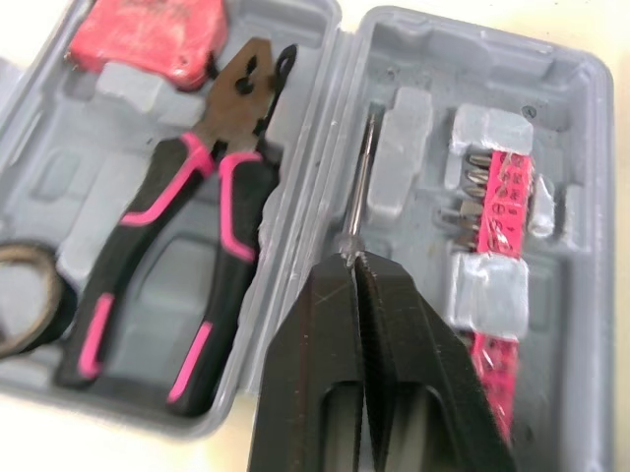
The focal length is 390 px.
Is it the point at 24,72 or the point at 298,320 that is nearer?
the point at 298,320

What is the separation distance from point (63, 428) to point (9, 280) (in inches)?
2.29

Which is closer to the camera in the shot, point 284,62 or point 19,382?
point 19,382

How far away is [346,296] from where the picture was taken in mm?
73

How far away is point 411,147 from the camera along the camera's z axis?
0.544 feet

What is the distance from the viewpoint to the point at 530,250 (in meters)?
0.159

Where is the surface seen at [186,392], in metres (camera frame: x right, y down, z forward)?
(-0.044, 0.053, 0.129)

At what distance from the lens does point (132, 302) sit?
144 millimetres

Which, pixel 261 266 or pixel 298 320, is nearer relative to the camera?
pixel 298 320

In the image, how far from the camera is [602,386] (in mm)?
137

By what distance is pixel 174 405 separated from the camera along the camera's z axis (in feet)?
0.423

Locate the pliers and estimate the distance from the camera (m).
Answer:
[239, 202], 0.150 m

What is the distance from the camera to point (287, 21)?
0.186 meters

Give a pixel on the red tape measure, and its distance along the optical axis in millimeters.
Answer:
(148, 33), 169 millimeters

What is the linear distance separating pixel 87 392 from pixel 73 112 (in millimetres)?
116

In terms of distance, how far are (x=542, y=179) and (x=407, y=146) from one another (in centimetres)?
6.0

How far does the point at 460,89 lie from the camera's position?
0.184 m

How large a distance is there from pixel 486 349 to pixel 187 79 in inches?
6.47

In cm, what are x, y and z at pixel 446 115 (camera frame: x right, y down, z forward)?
(5.9, -5.6, 17.9)
